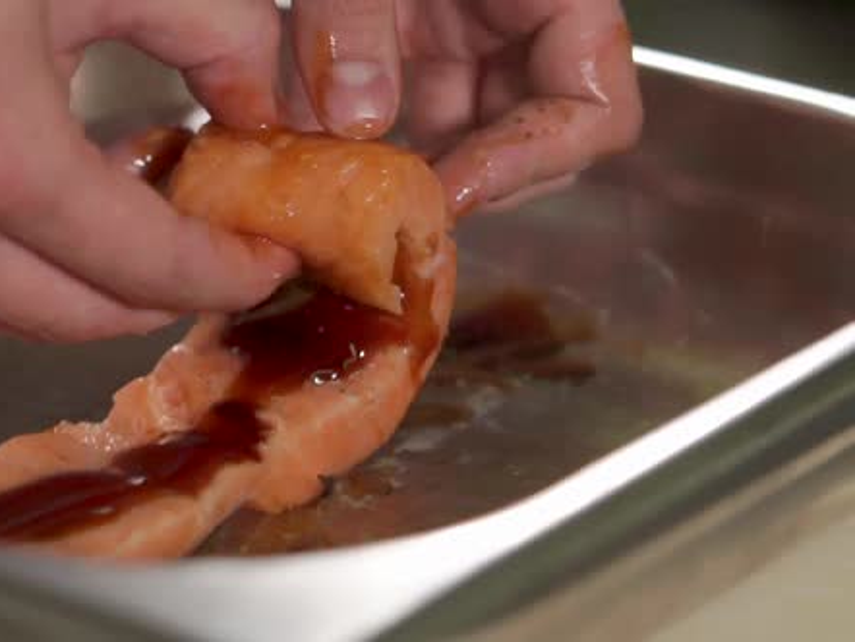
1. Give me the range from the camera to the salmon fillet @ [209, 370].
Approximately 67.3 cm.
